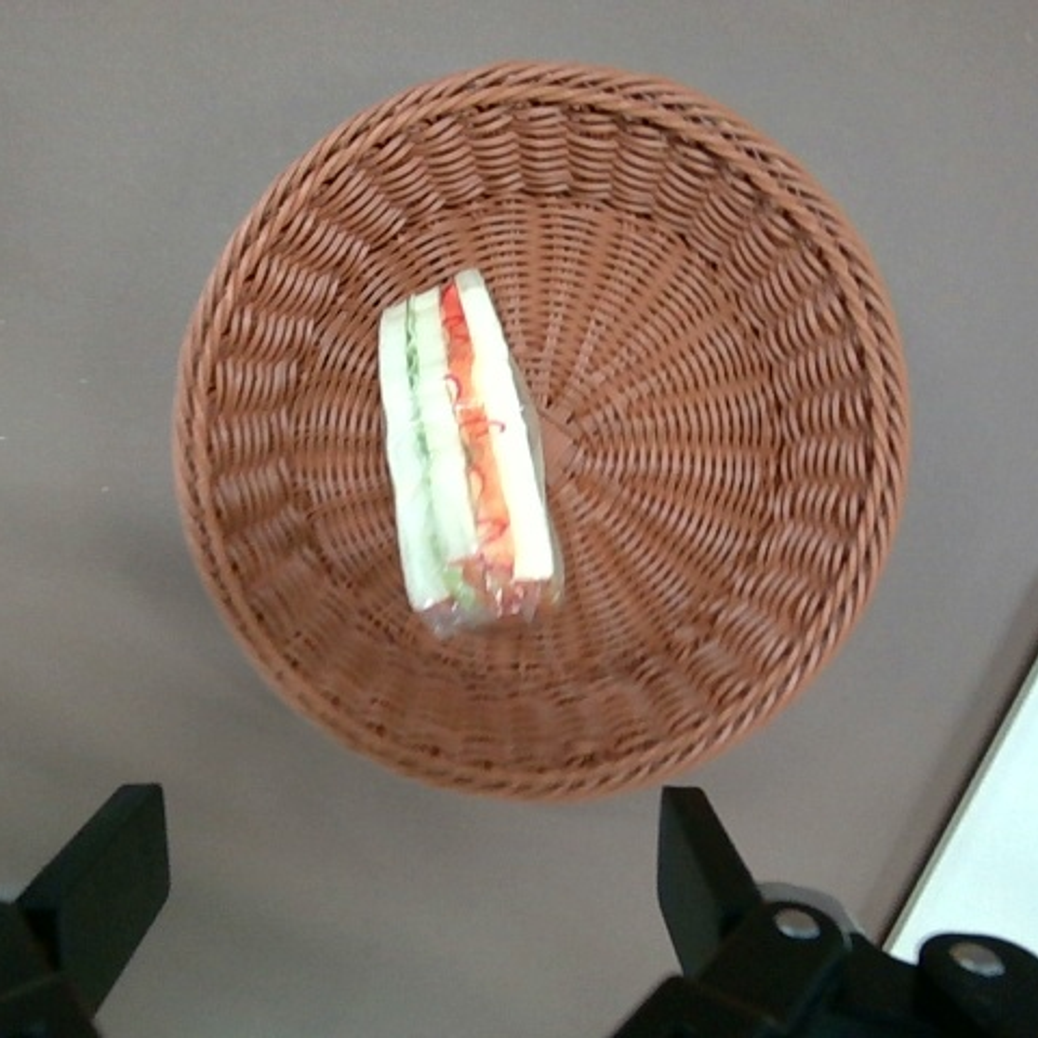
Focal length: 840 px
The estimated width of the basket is 29.2 cm.
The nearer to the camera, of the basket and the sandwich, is the sandwich.
